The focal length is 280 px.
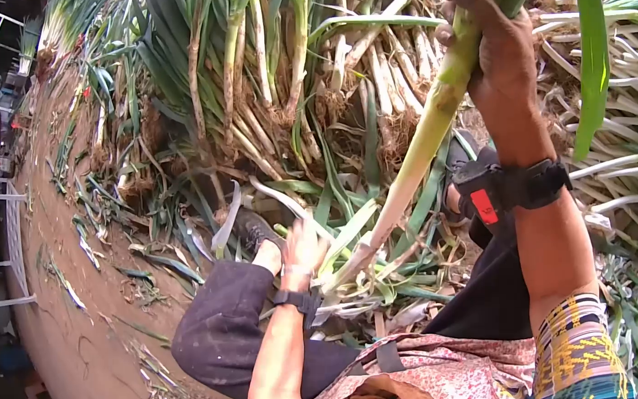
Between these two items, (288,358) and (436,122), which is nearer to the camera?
(436,122)

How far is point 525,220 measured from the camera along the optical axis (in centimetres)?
19.8

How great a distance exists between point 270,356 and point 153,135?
0.836 meters

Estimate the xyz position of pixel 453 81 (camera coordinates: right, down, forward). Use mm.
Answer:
(104, -92, 186)

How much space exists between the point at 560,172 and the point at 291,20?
2.031 feet

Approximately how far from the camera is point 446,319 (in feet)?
1.101

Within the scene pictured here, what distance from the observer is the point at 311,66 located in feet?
2.157

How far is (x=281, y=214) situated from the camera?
80.2 centimetres

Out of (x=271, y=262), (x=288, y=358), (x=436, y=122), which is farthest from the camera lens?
(x=271, y=262)

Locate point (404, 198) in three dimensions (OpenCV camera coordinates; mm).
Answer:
(93, -1, 298)

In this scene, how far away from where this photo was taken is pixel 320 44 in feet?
2.005

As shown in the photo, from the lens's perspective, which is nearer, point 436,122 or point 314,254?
point 436,122

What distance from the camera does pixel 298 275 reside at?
1.399ft

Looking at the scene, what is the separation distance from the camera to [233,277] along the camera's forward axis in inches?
23.42

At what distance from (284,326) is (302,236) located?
6.69 inches

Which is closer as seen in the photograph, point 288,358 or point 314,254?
point 288,358

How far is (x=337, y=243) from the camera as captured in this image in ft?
2.084

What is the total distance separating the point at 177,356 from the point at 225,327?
0.353 ft

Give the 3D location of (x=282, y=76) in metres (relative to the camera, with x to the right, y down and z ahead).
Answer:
(-0.093, -0.295, 0.629)

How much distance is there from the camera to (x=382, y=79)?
61.1 cm

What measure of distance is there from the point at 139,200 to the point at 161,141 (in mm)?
297

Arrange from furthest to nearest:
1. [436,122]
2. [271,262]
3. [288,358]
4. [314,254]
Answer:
[271,262] → [314,254] → [288,358] → [436,122]

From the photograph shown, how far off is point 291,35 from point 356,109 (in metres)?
0.252
